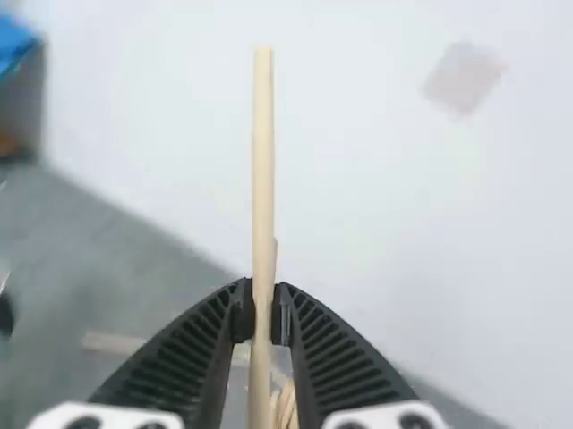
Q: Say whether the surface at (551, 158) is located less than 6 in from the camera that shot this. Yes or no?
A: No.
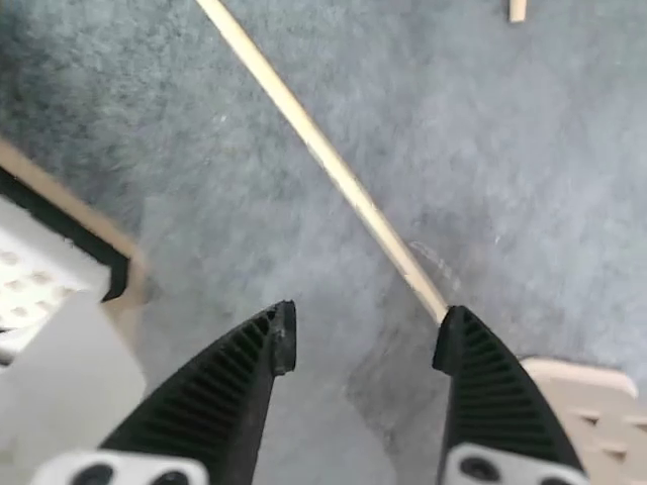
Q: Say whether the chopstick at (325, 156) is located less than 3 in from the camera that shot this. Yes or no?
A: No.
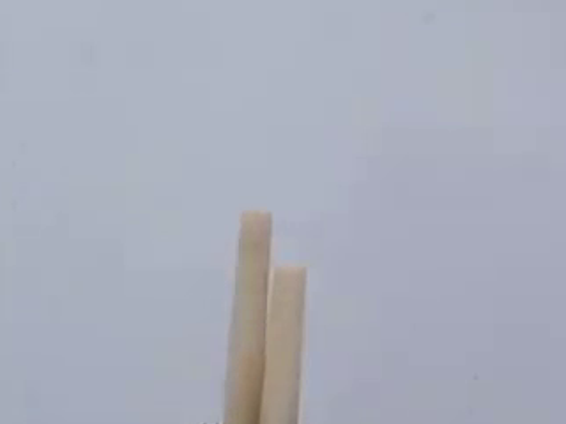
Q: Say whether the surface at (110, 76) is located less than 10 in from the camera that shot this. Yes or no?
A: No.
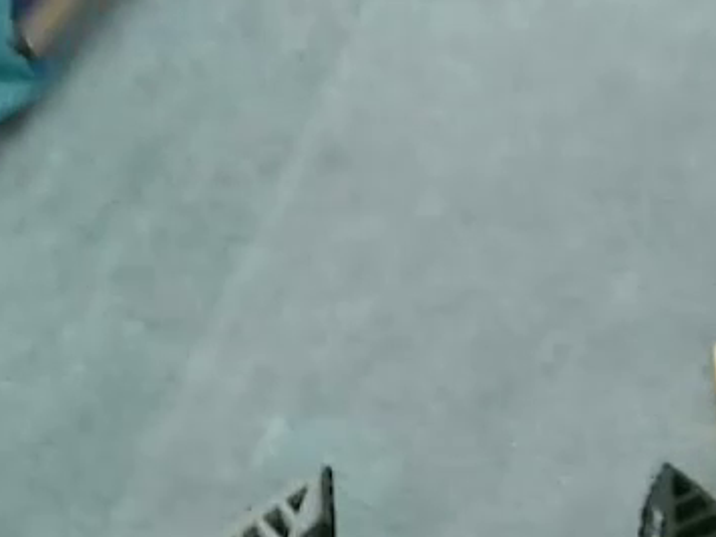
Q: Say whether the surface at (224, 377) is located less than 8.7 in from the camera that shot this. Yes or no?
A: No.
